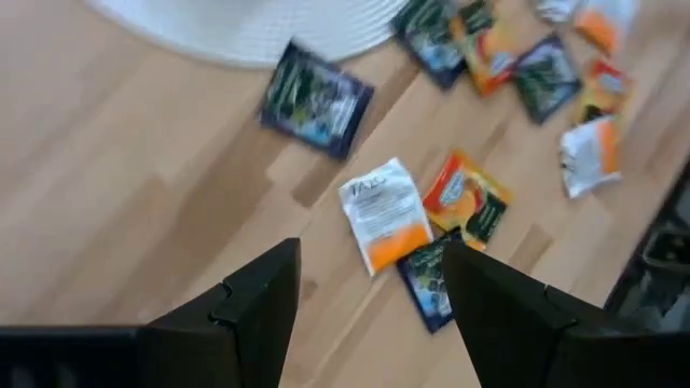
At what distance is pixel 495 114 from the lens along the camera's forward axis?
318mm

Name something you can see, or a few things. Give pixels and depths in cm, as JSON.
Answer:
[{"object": "white-and-orange sachet", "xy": [381, 215], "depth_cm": 28.3}]

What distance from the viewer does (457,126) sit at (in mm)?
306

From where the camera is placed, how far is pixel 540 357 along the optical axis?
2.49 inches

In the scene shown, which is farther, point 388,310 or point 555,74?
point 555,74

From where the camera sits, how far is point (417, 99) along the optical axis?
0.961 ft

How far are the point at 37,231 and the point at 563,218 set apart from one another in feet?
1.412

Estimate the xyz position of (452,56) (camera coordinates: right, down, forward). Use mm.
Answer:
(90, -121, 299)

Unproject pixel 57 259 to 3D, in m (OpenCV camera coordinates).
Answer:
(-0.183, 0.040, 0.218)

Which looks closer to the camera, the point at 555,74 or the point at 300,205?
the point at 300,205

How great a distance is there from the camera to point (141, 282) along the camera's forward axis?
0.233m

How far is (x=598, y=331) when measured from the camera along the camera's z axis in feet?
0.186

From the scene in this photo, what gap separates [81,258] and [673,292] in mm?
515

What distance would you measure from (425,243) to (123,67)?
25.5 centimetres

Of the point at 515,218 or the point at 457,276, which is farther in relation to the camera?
the point at 515,218

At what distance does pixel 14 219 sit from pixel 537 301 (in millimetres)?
279

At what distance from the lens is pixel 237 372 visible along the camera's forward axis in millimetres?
58

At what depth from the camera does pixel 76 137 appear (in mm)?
219
